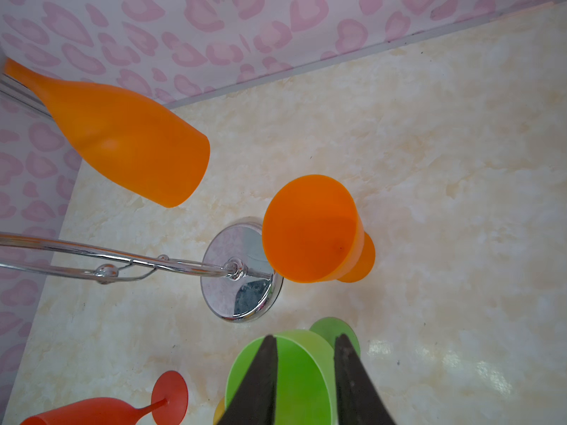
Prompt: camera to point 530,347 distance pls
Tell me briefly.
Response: It's roughly 0.228 m from the lens.

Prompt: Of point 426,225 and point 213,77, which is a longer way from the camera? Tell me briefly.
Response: Point 213,77 is further away.

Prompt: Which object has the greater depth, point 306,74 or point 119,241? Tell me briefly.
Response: I'd go with point 119,241.

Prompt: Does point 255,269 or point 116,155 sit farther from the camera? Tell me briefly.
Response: Point 255,269 is further.

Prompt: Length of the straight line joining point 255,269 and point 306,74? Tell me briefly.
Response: About 0.348 m apart.

